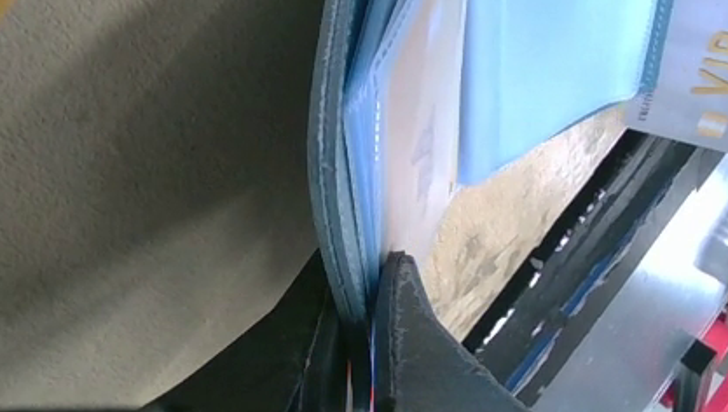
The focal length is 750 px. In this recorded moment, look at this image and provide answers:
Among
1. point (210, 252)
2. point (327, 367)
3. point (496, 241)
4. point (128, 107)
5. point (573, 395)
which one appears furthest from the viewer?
point (573, 395)

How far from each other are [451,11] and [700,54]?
4.36 inches

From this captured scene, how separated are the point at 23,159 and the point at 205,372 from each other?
4.8 cm

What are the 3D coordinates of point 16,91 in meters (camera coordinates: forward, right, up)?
(0.106, -0.048, 0.016)

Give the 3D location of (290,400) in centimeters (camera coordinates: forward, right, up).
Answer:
(7.8, -0.7, -1.9)

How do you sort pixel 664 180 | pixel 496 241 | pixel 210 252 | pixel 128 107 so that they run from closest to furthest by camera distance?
pixel 128 107 < pixel 210 252 < pixel 496 241 < pixel 664 180

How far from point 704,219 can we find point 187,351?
1.388 ft

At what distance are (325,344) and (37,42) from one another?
5.7 centimetres

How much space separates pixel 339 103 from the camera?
4.19 inches

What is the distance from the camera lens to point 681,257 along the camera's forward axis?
0.502m

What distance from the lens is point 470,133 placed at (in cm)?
18.1

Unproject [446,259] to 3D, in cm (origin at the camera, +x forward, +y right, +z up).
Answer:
(24.0, 2.6, -1.7)

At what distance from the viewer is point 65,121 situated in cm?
11.4

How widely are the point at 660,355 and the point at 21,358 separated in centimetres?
61.5

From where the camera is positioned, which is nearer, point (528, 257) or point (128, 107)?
point (128, 107)

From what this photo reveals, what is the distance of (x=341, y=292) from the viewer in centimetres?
11.4

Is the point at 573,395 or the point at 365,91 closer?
the point at 365,91

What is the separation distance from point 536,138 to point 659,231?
23.6cm

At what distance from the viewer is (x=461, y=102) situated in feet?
0.564

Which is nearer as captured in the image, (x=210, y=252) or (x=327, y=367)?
(x=327, y=367)

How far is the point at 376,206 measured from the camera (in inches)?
4.88

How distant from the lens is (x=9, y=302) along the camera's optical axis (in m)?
0.126

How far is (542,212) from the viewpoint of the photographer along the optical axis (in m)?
0.281
